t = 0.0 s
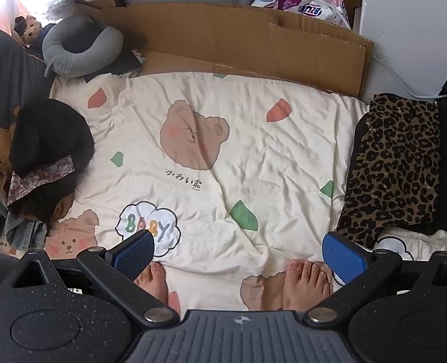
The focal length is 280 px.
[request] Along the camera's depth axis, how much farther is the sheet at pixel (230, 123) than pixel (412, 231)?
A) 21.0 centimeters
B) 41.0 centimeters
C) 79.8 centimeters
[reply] A
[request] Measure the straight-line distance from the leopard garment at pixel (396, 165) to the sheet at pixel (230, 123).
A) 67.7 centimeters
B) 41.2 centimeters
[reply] B
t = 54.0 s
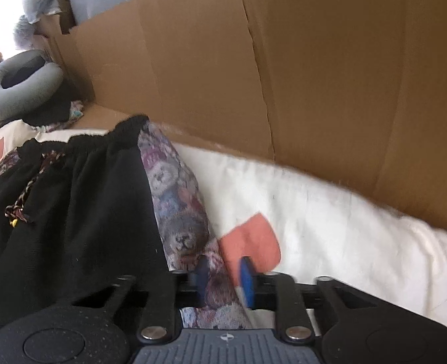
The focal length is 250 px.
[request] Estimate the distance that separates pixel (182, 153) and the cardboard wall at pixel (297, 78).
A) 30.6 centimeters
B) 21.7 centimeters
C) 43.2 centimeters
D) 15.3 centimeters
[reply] D
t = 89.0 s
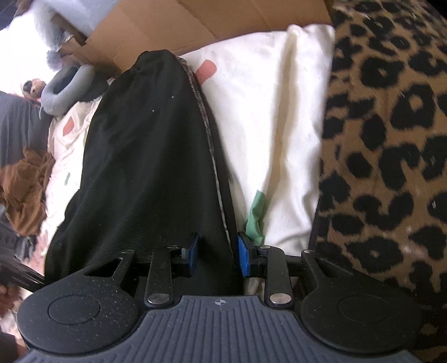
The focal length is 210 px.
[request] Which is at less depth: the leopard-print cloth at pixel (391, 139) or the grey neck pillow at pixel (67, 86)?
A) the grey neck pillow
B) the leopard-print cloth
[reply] B
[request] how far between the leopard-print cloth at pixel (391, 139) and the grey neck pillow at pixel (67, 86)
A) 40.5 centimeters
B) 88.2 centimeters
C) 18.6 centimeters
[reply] B
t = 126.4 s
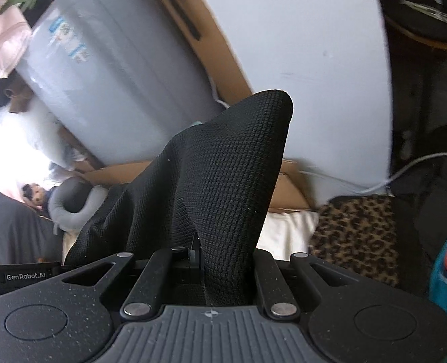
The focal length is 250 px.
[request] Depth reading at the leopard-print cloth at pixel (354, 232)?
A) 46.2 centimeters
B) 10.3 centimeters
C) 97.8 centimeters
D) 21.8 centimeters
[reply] A
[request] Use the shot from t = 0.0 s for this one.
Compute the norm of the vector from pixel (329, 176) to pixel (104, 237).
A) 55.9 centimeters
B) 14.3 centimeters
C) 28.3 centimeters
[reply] A
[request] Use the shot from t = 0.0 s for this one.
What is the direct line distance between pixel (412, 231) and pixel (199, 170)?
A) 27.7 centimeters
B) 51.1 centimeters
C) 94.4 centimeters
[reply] B
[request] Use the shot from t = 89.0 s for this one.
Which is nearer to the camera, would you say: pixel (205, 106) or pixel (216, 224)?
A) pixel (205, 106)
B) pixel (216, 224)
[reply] B
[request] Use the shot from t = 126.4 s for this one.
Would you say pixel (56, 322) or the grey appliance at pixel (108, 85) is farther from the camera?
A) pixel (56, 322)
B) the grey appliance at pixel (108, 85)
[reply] B
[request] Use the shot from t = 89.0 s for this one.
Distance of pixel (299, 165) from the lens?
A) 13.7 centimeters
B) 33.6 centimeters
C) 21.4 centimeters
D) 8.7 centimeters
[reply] A
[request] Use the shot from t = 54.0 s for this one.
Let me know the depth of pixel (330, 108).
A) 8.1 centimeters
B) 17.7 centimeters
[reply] B
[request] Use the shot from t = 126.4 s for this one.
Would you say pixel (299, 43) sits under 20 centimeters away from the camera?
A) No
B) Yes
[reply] A
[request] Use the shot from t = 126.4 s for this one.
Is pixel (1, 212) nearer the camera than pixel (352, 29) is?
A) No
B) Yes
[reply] A
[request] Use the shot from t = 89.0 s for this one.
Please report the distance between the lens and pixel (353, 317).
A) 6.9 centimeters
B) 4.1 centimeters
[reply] B
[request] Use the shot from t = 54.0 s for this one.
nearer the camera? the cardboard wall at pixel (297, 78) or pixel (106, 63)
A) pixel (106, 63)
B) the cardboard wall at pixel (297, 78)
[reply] B
